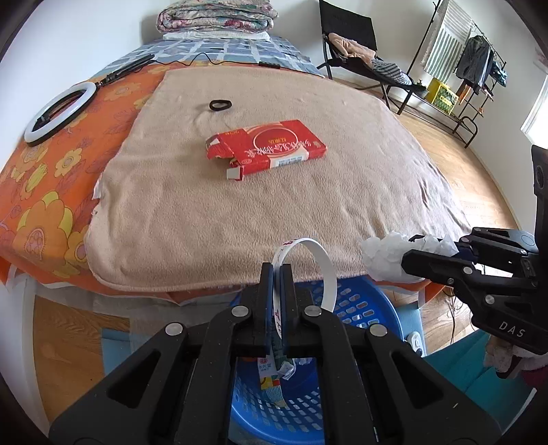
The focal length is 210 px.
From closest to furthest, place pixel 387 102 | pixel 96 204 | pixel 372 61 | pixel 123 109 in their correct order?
1. pixel 96 204
2. pixel 123 109
3. pixel 372 61
4. pixel 387 102

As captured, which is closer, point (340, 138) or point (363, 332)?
point (363, 332)

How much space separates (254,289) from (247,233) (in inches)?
4.35

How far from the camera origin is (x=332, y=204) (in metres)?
0.25

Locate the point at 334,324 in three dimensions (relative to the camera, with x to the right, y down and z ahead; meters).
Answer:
(0.022, 0.039, 0.067)

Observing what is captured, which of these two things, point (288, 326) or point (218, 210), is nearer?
point (288, 326)

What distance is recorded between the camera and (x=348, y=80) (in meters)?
1.61

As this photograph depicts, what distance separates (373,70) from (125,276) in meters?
1.26

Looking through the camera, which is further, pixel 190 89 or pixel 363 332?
pixel 190 89

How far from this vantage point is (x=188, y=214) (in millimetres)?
198

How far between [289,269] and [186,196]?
0.488ft

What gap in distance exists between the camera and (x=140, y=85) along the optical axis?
0.36 meters

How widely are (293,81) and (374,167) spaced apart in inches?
12.26

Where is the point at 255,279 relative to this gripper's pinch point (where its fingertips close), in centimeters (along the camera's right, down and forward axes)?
(-1.7, 2.1, 4.9)

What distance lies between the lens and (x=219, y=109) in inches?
11.97

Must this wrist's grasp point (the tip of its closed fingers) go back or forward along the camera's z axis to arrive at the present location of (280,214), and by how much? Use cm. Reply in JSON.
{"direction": "forward", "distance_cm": 9.2}

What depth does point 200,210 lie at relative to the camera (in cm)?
20.4

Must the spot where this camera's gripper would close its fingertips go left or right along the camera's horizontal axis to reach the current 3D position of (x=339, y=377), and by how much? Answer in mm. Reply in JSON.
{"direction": "right", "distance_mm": 18}

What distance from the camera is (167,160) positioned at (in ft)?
0.75

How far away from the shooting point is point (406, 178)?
320 millimetres

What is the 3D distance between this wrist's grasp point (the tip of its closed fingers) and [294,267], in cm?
6.6

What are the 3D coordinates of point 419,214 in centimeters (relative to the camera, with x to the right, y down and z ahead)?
(23.1, -0.3, 28.2)

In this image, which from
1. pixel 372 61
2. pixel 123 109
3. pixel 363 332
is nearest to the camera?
pixel 363 332

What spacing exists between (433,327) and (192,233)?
2.508ft

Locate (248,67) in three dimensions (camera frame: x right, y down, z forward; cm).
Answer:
(-6.6, -37.8, 44.0)

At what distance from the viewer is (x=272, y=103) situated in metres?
0.36

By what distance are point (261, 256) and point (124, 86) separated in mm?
547
